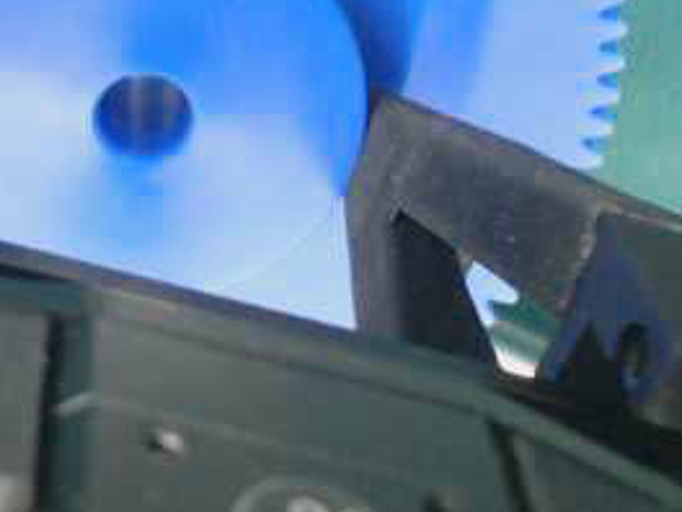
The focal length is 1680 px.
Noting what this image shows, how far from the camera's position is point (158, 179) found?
17.8cm

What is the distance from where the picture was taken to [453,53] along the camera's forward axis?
18.5cm

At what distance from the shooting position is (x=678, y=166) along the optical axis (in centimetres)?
32.0

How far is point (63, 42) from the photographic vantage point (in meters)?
0.172

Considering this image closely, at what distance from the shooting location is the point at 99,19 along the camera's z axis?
6.75 inches

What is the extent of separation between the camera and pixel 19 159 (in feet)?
0.575

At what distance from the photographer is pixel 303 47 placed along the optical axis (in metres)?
0.176

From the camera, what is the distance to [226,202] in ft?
0.592
